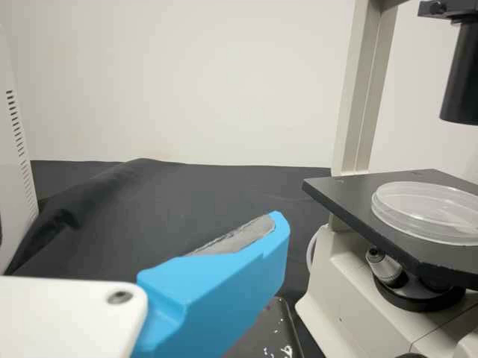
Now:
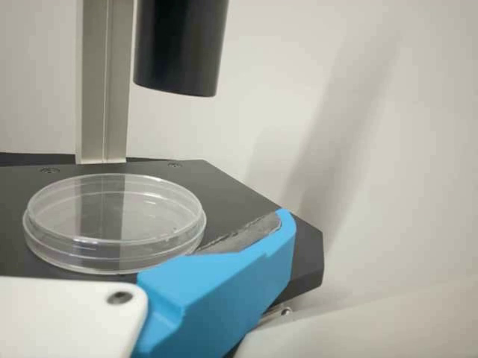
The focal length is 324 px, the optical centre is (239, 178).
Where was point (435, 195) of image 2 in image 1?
out of view
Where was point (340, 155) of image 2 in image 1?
out of view
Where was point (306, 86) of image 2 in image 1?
out of view
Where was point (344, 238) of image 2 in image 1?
out of view
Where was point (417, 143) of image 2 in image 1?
out of view
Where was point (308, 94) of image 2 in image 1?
out of view
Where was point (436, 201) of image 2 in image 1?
out of view
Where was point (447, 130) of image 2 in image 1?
out of view
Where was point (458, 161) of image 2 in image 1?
out of view
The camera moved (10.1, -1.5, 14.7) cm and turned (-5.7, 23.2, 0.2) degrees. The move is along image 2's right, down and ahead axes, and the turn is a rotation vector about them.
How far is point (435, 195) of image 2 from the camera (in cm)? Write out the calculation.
In image 1: out of view, so can't triangulate
Estimated depth ≈ 40.1 cm
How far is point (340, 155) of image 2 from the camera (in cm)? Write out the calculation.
In image 1: out of view, so can't triangulate
Estimated depth ≈ 45.3 cm
